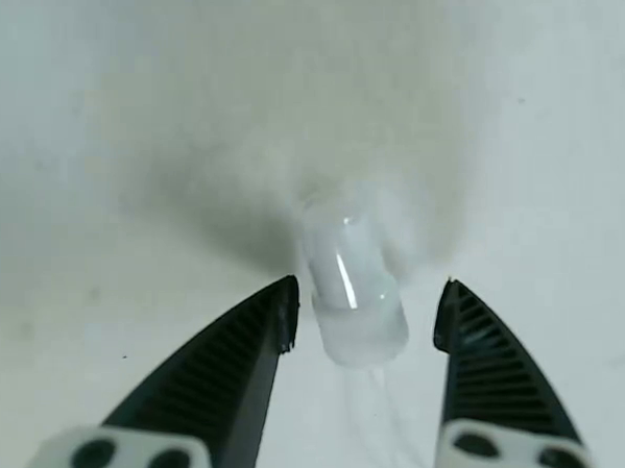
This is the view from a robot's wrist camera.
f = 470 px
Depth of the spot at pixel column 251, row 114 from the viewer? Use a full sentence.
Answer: The camera depth at the spot at pixel column 251, row 114 is 11.8cm.
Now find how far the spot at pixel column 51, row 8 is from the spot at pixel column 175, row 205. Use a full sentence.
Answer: A straight line from the spot at pixel column 175, row 205 to the spot at pixel column 51, row 8 would be 5.1cm long.
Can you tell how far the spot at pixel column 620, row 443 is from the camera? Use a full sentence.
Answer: Seen from the camera, the spot at pixel column 620, row 443 lies at a depth of 20.9cm.
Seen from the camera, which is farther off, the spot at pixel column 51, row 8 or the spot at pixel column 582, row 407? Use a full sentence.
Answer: For the spot at pixel column 51, row 8 versus the spot at pixel column 582, row 407, the deeper object is the spot at pixel column 582, row 407.
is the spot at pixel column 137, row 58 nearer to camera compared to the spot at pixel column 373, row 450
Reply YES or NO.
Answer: YES
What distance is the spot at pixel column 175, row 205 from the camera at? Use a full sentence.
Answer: The distance from the camera to the spot at pixel column 175, row 205 is 12.7cm.
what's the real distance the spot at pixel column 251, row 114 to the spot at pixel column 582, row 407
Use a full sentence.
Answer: distance from the spot at pixel column 251, row 114 to the spot at pixel column 582, row 407 is roughly 18.1cm
